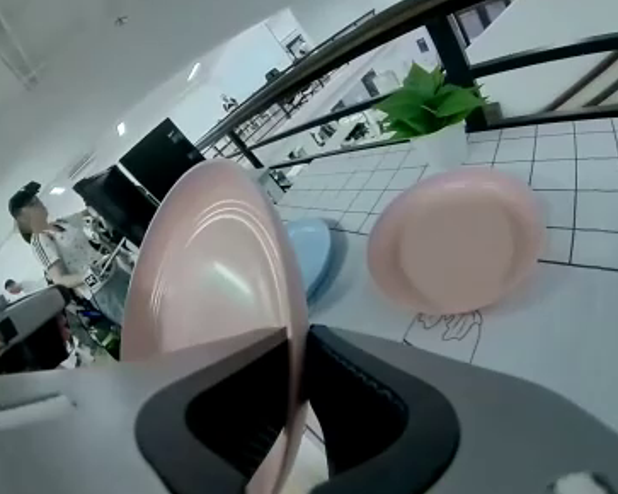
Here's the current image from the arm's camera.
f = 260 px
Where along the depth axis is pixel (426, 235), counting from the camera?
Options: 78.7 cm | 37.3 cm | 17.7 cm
37.3 cm
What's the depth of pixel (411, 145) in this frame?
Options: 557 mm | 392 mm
557 mm
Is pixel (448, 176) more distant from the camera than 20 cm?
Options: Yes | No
Yes
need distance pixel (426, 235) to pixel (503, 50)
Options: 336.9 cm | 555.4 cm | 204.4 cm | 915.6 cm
204.4 cm
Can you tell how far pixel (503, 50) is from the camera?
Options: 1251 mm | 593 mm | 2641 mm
1251 mm
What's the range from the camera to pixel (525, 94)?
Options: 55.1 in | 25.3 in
55.1 in
